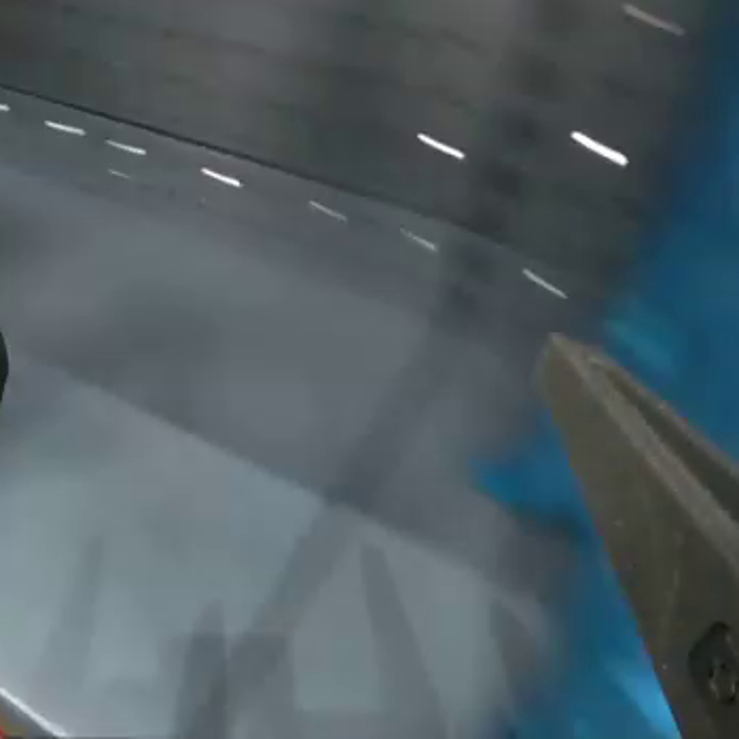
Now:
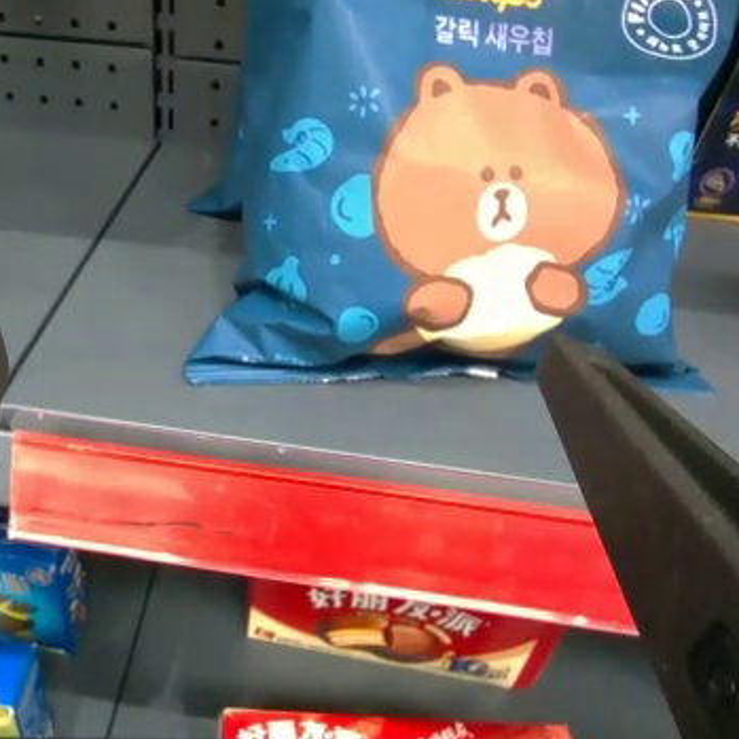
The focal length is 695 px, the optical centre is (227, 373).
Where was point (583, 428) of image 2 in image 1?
on the gripper
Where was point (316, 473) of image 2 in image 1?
out of view
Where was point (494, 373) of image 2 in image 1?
out of view
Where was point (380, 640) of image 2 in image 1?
out of view
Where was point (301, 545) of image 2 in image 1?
out of view
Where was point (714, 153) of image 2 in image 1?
out of view
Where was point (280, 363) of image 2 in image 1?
out of view
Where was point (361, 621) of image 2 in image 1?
out of view
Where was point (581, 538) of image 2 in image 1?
out of view
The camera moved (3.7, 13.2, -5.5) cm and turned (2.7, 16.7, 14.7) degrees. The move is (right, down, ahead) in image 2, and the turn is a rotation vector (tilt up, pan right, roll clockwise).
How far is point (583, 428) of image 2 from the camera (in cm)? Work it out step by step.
Same point in image 1: it moves with the camera, so can't triangulate
Estimated depth ≈ 10.8 cm
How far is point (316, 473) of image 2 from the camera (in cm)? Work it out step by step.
Same point in image 1: out of view, so can't triangulate
Estimated depth ≈ 23.5 cm
